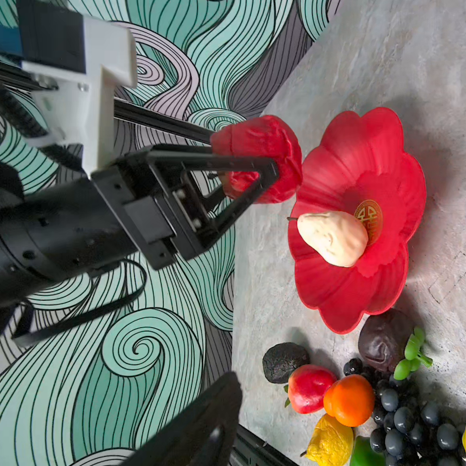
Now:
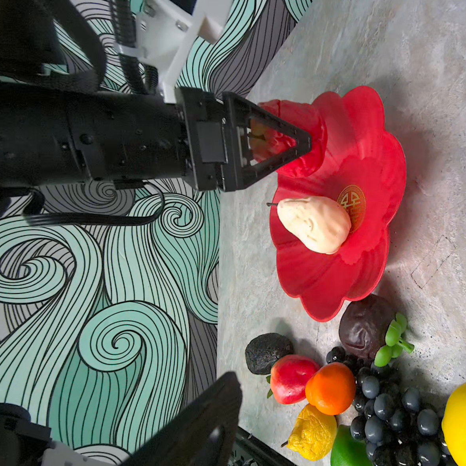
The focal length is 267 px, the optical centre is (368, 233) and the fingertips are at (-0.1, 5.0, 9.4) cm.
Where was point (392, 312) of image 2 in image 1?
[410, 326]
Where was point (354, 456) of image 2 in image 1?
out of view
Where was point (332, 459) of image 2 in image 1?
out of view
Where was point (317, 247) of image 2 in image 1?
[335, 260]
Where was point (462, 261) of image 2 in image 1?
out of view
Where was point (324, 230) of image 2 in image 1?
[343, 244]
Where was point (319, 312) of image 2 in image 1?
[337, 324]
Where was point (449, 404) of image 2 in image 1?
out of view
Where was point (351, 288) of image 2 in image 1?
[370, 302]
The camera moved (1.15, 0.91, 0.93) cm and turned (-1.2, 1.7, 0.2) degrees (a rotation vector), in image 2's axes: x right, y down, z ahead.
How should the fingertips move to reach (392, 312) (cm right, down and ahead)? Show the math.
Match in image 1: (410, 326)
Lens distortion: small
Without the rotation = (410, 326) rotated by (1.2, -1.7, -0.2) degrees = (402, 319)
Parallax in x = 402 - 392 = 10 px
Pixels from centre = 402 - 368 = 34 px
Depth = (focal length · move right - pixels from centre · move ahead) / parallax = (267 · 1.15 - 34 · 0.93) / 10 = (307.05 - 31.62) / 10 = 275.43 / 10 = 27.5 cm
Right of the camera ≈ 2.5 cm
Down from the camera ≈ 7.6 cm
From the fingertips = (right, down, depth) - fingertips = (2.5, 7.6, 27.5) - (-0.1, 5.0, 9.4) = (2.6, 2.6, 18.1) cm
Is that point where the fingertips would close? no
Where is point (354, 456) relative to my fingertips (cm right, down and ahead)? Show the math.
Match in image 1: out of view, so can't triangulate
Depth by eye ≈ 26.3 cm
Right of the camera ≈ -1.5 cm
Down from the camera ≈ 20.6 cm
From the fingertips = (right, down, depth) - fingertips = (-1.5, 20.6, 26.3) - (-0.1, 5.0, 9.4) = (-1.4, 15.6, 16.9) cm
Is that point where the fingertips would close? no
